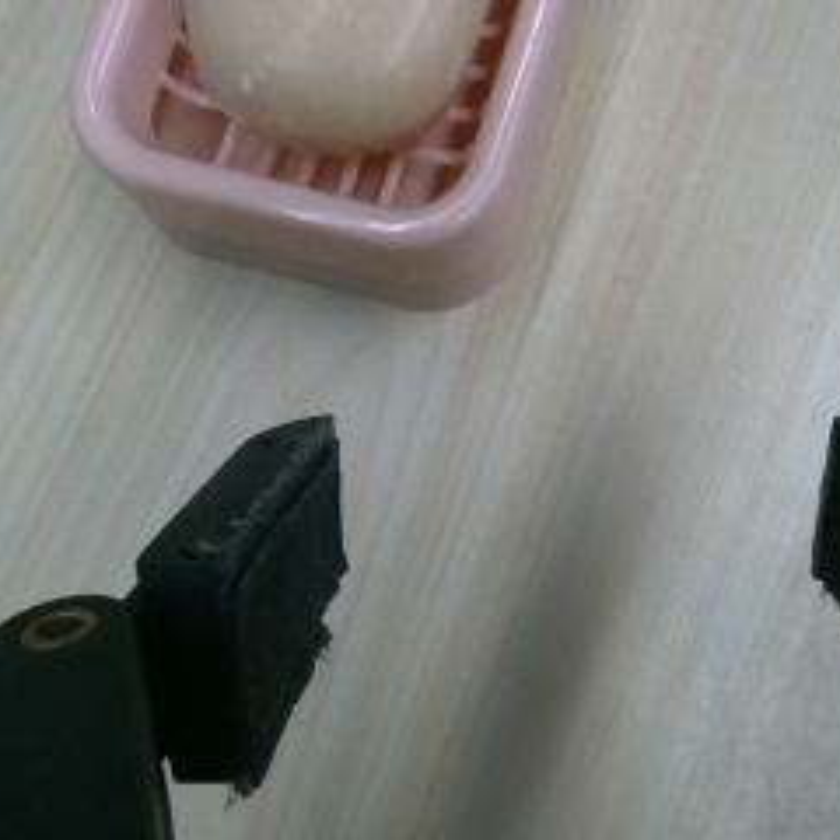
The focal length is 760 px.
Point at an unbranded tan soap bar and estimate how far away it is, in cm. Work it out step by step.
Pixel: (330, 71)
Edge pixels: (201, 75), (460, 75)
Span in the image = 460 − 201 = 259 px
Physical span ≈ 4.7 cm
Distance = focal length × physical span / span in the image = 760 × 4.7 / 259 = 13.8 cm
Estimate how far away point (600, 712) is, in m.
0.152
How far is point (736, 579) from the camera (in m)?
0.156
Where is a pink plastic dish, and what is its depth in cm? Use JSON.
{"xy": [393, 225], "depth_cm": 13.4}
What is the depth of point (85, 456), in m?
0.162
